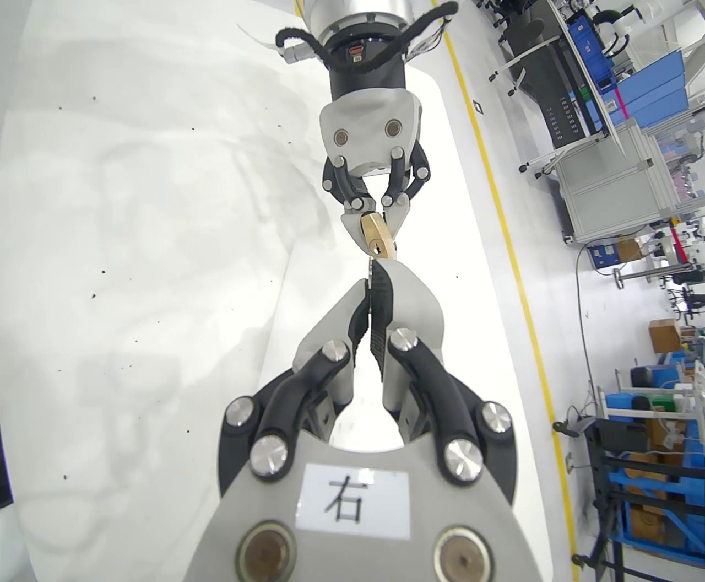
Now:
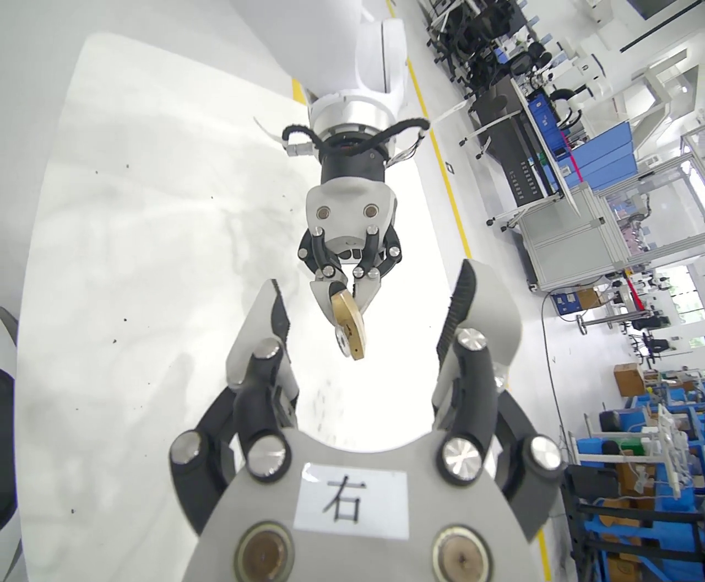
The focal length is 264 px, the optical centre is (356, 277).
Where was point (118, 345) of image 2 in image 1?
[104, 300]
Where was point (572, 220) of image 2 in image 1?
[616, 163]
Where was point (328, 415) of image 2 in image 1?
hidden
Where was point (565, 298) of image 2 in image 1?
[603, 251]
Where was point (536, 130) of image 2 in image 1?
[577, 58]
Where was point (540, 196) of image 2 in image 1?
[581, 135]
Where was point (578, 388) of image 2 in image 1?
[610, 343]
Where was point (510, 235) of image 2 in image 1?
[546, 182]
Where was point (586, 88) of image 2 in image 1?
[634, 9]
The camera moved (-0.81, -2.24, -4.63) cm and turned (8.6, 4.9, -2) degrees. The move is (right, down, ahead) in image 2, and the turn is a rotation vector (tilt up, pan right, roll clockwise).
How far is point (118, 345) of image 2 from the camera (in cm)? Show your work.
Same point in image 1: (104, 300)
Lens distortion: too large to triangulate
Depth by eye ≈ 22.4 cm
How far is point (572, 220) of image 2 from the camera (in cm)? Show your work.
Same point in image 1: (616, 163)
Lens distortion: too large to triangulate
Depth by eye ≈ 258.3 cm
